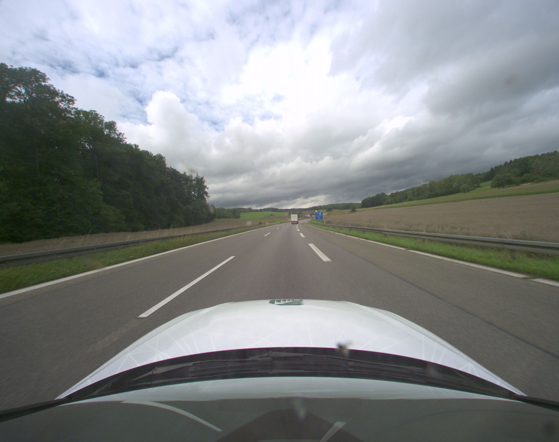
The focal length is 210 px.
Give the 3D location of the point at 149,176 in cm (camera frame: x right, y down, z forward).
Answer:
(-4637, -1470, 7267)

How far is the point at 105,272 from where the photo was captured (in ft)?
21.7

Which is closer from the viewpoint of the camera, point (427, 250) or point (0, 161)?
point (427, 250)

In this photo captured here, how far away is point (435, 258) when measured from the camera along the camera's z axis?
7.86 metres

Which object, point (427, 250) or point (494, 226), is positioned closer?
point (427, 250)

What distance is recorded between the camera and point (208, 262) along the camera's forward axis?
25.5 feet

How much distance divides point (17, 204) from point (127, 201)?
3034cm

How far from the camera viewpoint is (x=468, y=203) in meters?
71.6

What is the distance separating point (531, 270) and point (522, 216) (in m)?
31.0

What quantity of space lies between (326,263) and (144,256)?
8.17 metres

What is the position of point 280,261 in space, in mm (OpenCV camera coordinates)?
(-123, 1555, 7945)

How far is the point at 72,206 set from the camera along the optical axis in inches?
1689

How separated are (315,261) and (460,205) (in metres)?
83.5

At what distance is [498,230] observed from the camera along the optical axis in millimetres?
15914

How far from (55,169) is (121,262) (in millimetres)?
52863

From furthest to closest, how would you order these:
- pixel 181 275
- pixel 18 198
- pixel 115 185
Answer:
pixel 115 185 → pixel 18 198 → pixel 181 275

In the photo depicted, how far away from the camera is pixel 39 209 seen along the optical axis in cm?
3813

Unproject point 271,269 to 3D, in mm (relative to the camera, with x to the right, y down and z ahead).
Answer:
(-384, 1539, 6538)

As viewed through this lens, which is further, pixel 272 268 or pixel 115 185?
pixel 115 185

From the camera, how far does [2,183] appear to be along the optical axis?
30477 mm

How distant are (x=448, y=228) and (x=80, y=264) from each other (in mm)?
24342

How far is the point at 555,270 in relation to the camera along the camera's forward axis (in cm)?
499

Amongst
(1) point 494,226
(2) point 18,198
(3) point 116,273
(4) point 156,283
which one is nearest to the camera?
(4) point 156,283
